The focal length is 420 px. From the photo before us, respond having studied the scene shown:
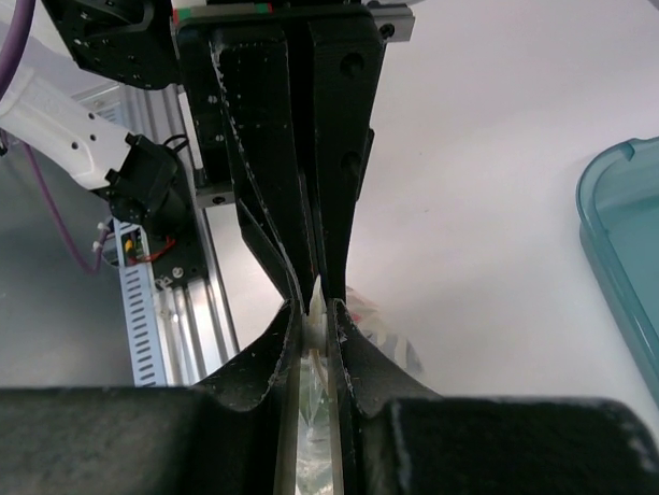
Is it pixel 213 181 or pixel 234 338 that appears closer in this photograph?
pixel 213 181

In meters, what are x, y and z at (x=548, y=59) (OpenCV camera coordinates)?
(0.310, -0.265, 0.595)

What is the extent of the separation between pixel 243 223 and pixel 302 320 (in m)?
0.060

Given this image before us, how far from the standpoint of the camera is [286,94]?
130 millimetres

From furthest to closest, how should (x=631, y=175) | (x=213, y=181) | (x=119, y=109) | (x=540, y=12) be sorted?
(x=119, y=109), (x=540, y=12), (x=631, y=175), (x=213, y=181)

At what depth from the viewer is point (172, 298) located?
53.4cm

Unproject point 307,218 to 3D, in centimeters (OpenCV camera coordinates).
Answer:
(-0.8, -1.0, 15.1)

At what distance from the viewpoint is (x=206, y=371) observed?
19.33 inches

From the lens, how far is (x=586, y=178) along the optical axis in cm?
43.2

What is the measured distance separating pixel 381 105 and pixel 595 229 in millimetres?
327

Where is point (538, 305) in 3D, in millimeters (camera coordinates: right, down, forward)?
(231, 64, 466)

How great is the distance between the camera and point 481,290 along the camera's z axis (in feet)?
1.580

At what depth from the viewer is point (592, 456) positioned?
31 millimetres

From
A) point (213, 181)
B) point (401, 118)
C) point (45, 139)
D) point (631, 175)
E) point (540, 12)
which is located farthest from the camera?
point (540, 12)

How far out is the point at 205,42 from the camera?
127mm

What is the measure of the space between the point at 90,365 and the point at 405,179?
0.463 m

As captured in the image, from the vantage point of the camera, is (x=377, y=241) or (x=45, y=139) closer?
(x=45, y=139)

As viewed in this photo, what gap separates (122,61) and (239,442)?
24.6cm

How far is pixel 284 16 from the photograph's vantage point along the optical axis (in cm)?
12.5

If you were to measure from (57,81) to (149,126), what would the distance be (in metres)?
0.173

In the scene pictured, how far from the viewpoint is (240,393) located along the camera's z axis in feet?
0.234

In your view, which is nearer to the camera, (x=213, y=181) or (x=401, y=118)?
(x=213, y=181)

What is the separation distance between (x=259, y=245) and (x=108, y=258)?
473 millimetres
